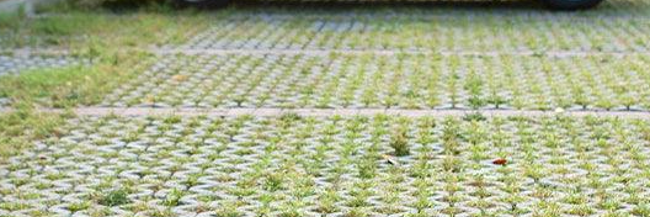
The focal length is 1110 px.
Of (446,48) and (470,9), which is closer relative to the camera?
(446,48)

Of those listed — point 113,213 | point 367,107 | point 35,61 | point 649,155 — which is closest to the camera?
point 113,213

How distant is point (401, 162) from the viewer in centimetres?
480

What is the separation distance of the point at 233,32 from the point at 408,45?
1.60 metres

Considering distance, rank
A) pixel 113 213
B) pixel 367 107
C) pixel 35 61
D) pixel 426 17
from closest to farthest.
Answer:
pixel 113 213 < pixel 367 107 < pixel 35 61 < pixel 426 17

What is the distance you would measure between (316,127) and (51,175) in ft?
4.65

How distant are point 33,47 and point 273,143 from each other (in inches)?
150

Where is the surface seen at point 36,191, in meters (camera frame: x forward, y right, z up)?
(4.41, -1.15, -0.33)

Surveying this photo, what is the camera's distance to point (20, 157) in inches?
197

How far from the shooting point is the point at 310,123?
5.58m

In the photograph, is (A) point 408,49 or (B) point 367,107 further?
(A) point 408,49

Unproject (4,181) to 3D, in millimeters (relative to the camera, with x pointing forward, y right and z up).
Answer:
(4588, -1333, -305)

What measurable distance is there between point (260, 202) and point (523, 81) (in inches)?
114

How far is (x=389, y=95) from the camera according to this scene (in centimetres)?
628

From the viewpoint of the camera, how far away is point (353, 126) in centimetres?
550

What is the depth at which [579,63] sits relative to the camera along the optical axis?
728cm

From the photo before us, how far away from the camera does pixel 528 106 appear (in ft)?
19.5

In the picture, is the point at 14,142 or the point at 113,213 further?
the point at 14,142

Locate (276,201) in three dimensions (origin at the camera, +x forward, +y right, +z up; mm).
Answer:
(4210, -185, -352)

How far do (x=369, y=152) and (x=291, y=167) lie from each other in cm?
43

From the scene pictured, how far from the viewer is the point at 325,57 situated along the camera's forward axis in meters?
7.69

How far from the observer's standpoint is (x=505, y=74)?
6915 mm

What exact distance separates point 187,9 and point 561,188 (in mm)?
6641
